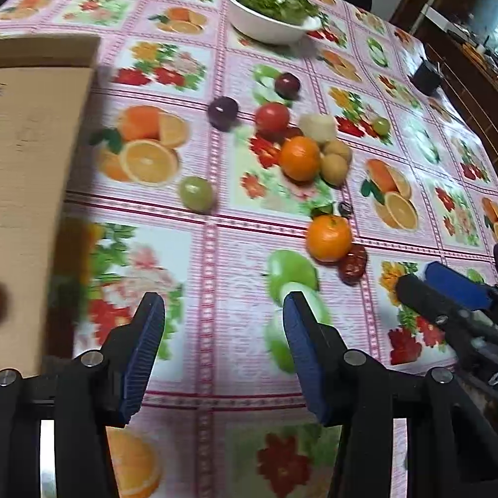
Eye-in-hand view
If someone meant to list the green fruit @ x=196, y=193 and the dark red fruit @ x=354, y=263 from left to right but mistakenly went right to left, which would they name first, the green fruit @ x=196, y=193 or the dark red fruit @ x=354, y=263? Answer in JSON. Answer: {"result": "the dark red fruit"}
Which way should the dark red fruit @ x=354, y=263 slide to reach the nearer side edge of the photo, right or left? Answer in JSON. Answer: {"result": "right"}
